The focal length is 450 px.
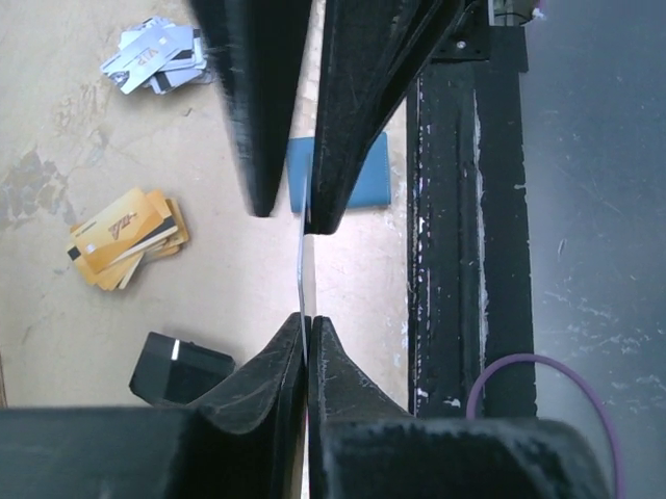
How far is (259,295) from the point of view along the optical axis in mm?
456

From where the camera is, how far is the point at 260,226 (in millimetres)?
478

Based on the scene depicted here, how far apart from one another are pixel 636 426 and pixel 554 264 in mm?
160

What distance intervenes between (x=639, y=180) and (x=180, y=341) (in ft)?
1.611

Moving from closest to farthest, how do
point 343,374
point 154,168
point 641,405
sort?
point 343,374, point 641,405, point 154,168

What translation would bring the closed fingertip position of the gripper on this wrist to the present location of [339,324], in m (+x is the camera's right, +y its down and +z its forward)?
(0.014, 0.049, 0.295)

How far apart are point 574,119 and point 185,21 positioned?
0.483 m

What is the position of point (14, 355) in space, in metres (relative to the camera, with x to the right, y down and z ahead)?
(-0.324, 0.107, 0.449)

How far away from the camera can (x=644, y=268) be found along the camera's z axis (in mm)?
434

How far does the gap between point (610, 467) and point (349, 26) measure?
45.2 centimetres

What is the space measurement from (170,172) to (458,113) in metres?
0.330

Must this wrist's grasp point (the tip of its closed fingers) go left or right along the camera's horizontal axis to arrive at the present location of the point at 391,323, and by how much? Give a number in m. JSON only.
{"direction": "right", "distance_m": 0.065}

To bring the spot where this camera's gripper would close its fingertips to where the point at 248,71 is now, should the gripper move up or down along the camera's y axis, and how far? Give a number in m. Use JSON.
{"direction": "up", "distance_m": 0.064}

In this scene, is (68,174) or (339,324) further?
(68,174)

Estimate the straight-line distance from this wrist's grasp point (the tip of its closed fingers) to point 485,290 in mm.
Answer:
329

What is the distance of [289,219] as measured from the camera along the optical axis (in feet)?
1.572

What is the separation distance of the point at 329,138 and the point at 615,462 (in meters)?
0.435

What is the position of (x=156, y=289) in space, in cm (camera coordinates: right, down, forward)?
(-18.3, 4.2, 46.3)

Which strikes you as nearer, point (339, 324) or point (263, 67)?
point (263, 67)

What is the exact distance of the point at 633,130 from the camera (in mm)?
480

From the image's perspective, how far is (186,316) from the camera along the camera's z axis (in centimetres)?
45.3

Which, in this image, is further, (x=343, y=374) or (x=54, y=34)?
(x=54, y=34)

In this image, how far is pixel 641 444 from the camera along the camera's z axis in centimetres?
39.0

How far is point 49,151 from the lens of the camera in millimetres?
520

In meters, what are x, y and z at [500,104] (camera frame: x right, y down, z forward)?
(0.187, -0.162, 0.499)

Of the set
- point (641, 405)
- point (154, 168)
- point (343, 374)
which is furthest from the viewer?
point (154, 168)

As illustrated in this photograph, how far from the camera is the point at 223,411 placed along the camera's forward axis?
0.073m
